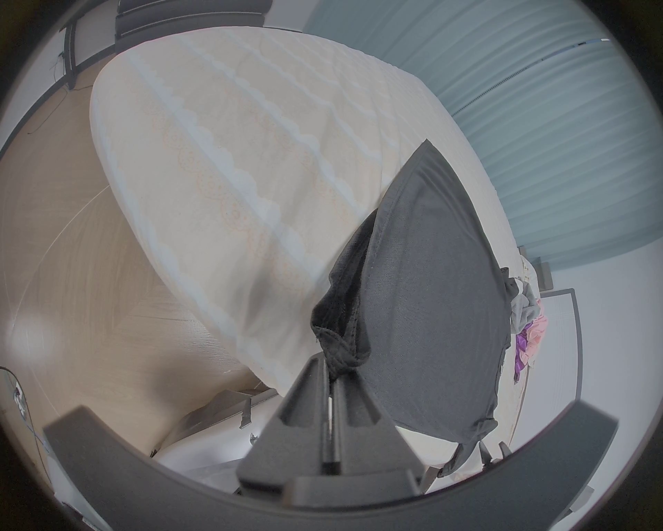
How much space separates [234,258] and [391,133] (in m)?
0.29

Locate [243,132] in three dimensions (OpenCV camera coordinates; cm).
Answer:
(-7.4, -11.3, 12.1)

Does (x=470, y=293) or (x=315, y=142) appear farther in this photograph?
(x=470, y=293)

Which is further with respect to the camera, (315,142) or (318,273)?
(315,142)

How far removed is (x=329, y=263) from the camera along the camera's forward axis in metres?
0.14

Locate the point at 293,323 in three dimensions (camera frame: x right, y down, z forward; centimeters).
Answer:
(-2.6, 4.0, 12.1)

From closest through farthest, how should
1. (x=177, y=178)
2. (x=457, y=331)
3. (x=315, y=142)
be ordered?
(x=177, y=178)
(x=315, y=142)
(x=457, y=331)

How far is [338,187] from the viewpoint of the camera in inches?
6.32

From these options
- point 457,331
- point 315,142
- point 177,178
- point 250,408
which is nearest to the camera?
point 177,178

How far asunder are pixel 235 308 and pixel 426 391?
0.21m

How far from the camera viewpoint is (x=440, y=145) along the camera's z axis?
375 mm

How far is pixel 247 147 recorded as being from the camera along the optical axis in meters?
0.12

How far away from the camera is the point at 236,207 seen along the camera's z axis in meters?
0.11

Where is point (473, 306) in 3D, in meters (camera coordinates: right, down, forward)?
(0.259, 0.075, 0.266)

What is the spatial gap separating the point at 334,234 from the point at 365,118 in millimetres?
205

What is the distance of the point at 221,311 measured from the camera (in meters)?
0.10

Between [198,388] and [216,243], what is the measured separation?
53.1 cm

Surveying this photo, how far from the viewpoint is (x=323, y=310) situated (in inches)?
4.99

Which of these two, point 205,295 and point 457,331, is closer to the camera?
point 205,295

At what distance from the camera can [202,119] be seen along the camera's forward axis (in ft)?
0.34

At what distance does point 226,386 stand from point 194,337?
0.17m

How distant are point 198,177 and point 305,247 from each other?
9.4 centimetres

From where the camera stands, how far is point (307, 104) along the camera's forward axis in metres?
0.17
